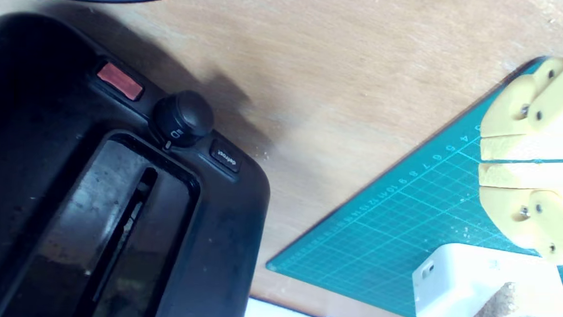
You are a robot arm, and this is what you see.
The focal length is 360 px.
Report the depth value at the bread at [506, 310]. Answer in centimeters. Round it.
~33 centimeters
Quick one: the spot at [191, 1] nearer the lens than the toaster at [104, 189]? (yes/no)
No
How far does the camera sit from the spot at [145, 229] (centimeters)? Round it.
~21 centimeters
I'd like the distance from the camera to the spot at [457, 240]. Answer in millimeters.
~403 millimeters
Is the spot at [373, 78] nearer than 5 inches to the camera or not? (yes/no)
No
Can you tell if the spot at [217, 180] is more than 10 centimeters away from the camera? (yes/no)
Yes
